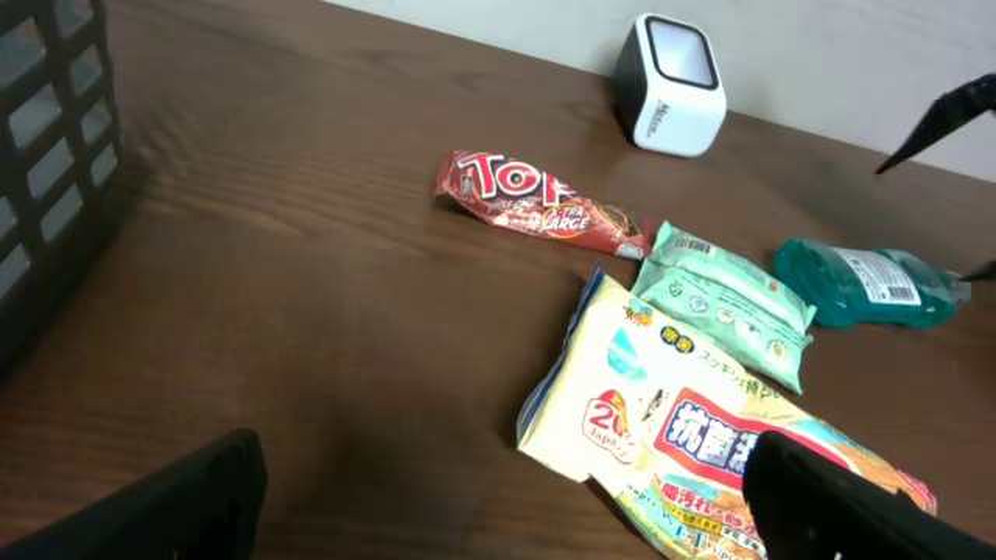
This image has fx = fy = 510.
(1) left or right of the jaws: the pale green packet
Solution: right
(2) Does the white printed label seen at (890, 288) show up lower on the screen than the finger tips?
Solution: no
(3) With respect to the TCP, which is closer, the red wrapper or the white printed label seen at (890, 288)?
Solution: the red wrapper
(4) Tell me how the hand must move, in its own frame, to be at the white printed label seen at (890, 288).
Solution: right: 29.4 cm, down: 9.9 cm, forward: 26.7 cm
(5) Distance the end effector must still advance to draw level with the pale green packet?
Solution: around 22.3 cm
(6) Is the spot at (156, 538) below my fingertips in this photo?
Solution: yes
